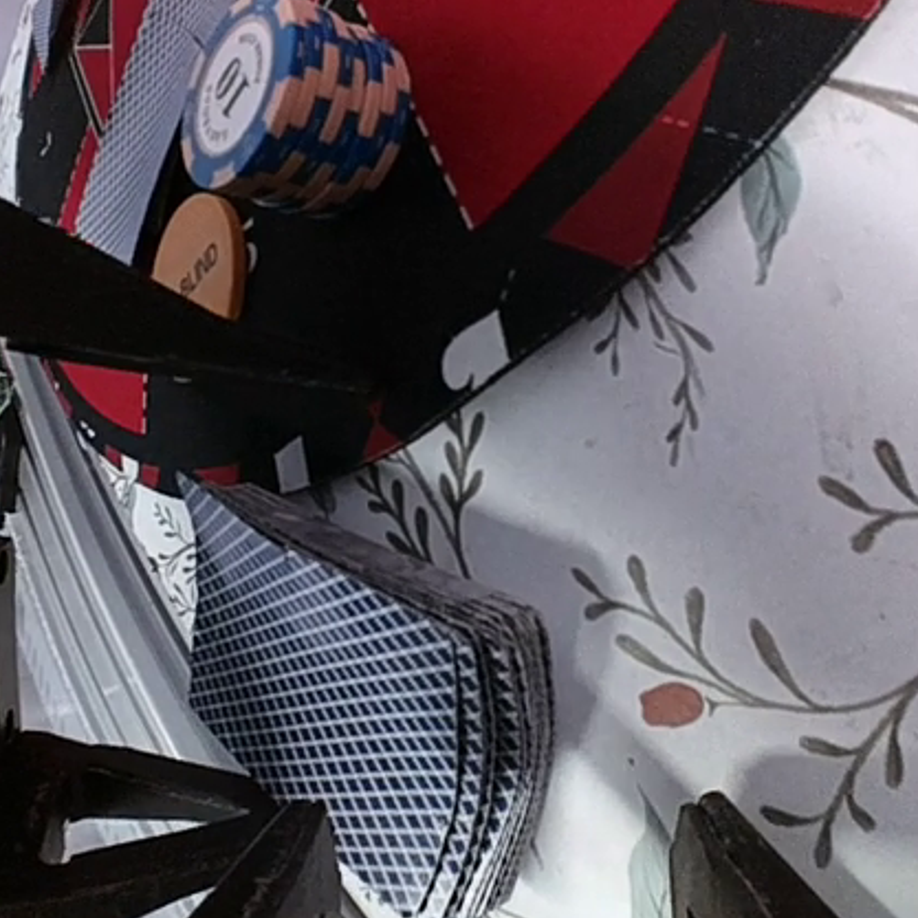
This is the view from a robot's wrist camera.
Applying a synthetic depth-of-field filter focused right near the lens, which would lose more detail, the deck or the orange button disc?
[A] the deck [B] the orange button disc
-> [B] the orange button disc
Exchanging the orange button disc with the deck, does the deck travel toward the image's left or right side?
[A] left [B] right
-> [A] left
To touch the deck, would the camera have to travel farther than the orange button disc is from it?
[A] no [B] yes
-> [A] no
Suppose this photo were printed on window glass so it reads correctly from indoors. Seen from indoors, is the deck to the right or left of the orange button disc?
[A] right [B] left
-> [A] right
